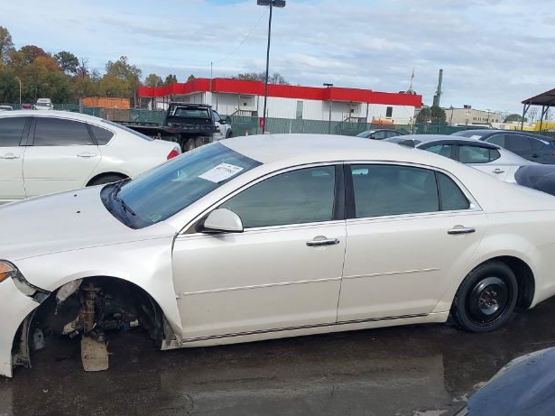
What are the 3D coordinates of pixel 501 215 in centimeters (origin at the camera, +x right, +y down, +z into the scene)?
(177, 6, 455)

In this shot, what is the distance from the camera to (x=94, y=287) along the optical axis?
12.2 feet

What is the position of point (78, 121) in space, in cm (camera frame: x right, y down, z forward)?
(-283, -123, 814)

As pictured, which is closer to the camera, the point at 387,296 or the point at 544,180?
the point at 387,296

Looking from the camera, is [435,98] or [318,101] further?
[435,98]

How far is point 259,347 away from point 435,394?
4.31ft

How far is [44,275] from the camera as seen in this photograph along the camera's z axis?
3.40m

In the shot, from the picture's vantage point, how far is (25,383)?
3.57 metres

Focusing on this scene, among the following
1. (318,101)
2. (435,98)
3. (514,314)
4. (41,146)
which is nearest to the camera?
(514,314)

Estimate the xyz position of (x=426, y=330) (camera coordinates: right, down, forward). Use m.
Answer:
(1.27, 1.05, 4.83)

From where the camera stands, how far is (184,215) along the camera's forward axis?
3742 millimetres

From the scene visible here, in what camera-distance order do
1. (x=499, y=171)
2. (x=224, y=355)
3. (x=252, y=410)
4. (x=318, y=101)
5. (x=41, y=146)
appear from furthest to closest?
(x=318, y=101), (x=499, y=171), (x=41, y=146), (x=224, y=355), (x=252, y=410)

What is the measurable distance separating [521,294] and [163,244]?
10.0 feet

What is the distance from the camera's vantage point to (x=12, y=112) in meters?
7.97

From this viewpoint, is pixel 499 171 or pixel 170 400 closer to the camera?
pixel 170 400

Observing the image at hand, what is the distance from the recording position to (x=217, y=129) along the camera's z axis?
16.4 m

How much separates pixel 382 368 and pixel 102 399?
1.95 m

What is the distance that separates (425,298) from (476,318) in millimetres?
647

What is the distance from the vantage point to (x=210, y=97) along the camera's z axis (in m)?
55.9

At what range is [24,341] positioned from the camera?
3.55 meters

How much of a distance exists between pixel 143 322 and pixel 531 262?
3065 mm

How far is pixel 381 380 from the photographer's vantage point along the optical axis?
154 inches

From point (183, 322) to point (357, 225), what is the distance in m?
1.39
